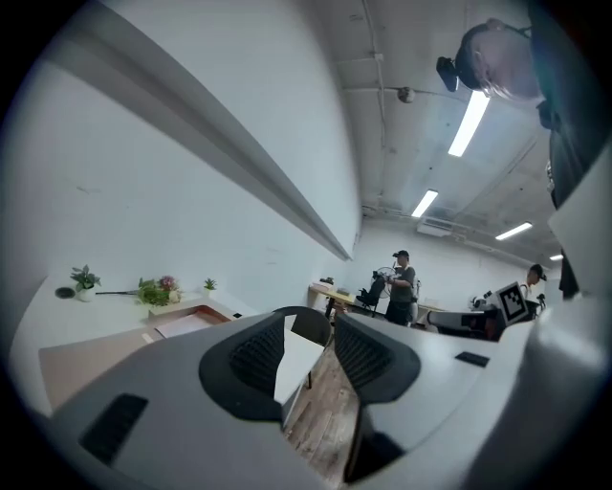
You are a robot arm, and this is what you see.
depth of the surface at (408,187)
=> 278.4 centimeters.
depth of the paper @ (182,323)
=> 31.7 centimeters.
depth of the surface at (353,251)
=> 398.0 centimeters.
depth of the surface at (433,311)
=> 292.5 centimeters.
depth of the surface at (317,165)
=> 107.8 centimeters.
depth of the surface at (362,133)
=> 180.8 centimeters.
